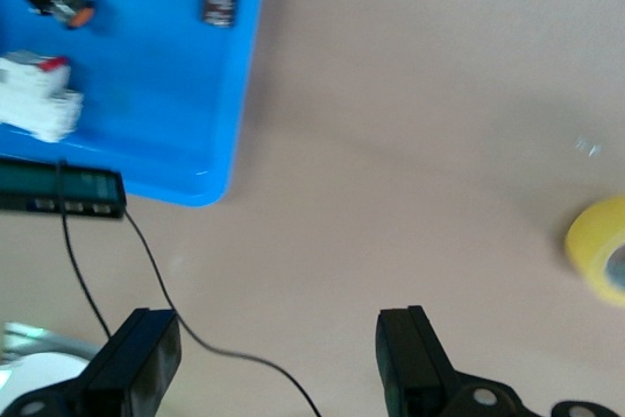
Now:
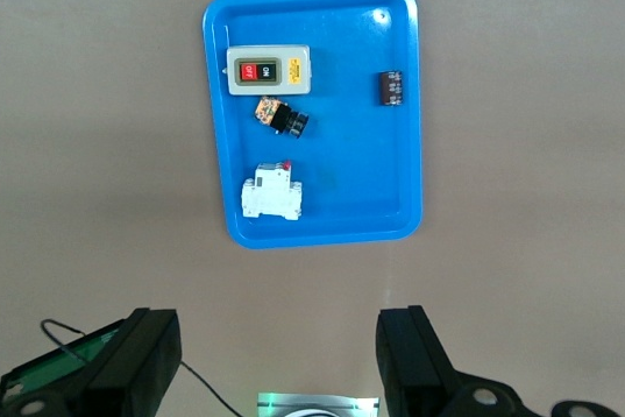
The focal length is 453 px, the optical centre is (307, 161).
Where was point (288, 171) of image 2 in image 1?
[50, 74]
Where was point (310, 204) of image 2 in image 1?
[90, 126]
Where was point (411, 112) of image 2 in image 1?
[239, 43]
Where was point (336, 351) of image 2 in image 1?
[106, 303]
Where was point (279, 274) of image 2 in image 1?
hidden
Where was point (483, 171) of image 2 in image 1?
[330, 154]
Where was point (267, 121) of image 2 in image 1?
out of view
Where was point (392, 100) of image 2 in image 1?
[214, 18]
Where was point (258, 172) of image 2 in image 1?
[1, 63]
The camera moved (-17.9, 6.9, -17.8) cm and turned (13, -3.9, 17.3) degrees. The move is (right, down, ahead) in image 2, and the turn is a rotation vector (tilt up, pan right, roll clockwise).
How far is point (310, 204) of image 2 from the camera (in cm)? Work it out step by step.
Match in image 1: (90, 126)
Lens distortion: small
With the camera's turn undone = (90, 126) rotated by (-13, 3.9, -17.3) degrees = (137, 289)
Shift in x = 137 - 310 = -173 px
Pixels from centre = 137 - 307 = -170 px
Depth = (focal length · move right - pixels from centre · move ahead) / shift = (453 · (-17.9) - (-170) · (-17.8)) / (-173) = (-8108.7 - 3026) / (-173) = -11134.7 / (-173) = 64.4 cm
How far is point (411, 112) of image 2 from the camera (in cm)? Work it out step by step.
Match in image 1: (239, 43)
Lens distortion: small
With the camera's turn undone = (239, 43) rotated by (-13, 3.9, -17.3) degrees = (256, 167)
Shift in x = 256 - 411 = -155 px
Pixels from centre = 256 - 307 = -51 px
Depth = (focal length · move right - pixels from centre · move ahead) / shift = (453 · (-17.9) - (-51) · (-17.8)) / (-155) = (-8108.7 - 907.8) / (-155) = -9016.5 / (-155) = 58.2 cm
